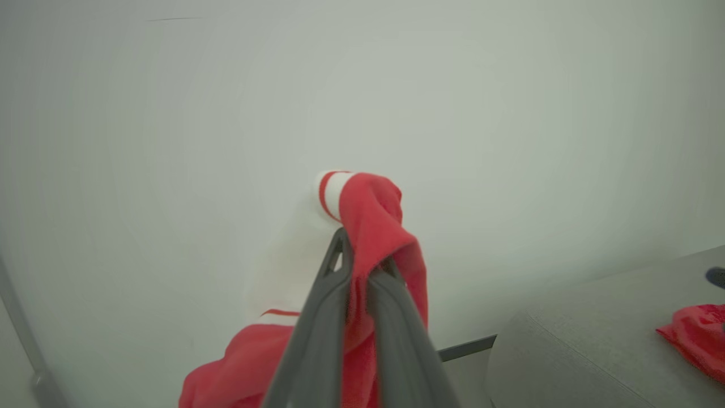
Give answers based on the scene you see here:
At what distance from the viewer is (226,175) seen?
55.8 centimetres

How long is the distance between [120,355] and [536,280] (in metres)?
1.165

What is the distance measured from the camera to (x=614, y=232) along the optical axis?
96.1 centimetres

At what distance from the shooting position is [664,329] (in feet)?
1.353

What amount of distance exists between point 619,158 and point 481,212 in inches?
21.33

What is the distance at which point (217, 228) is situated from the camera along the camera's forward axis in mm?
578

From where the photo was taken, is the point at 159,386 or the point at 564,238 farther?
the point at 564,238

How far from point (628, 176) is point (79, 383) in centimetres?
164.7

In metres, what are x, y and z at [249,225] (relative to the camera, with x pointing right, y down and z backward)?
(-0.246, 0.019, -0.595)

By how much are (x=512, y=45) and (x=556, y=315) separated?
613mm

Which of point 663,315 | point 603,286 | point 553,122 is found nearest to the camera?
point 663,315

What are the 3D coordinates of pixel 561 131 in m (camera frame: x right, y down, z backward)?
(0.555, -0.238, -0.758)

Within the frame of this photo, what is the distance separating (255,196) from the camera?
58.5 centimetres

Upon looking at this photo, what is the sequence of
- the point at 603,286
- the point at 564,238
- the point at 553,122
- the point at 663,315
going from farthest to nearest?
the point at 564,238 > the point at 553,122 > the point at 603,286 > the point at 663,315

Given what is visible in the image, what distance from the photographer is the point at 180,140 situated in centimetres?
52.0

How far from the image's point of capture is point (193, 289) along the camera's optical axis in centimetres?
59.3

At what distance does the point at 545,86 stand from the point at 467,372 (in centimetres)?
84.1

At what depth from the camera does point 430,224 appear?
2.384 feet

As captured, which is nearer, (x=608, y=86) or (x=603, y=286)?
(x=603, y=286)

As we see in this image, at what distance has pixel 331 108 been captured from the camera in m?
0.580

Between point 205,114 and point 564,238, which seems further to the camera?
point 564,238

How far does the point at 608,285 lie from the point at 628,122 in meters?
0.577

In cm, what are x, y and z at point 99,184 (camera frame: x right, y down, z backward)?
(-49.7, -6.0, -49.7)
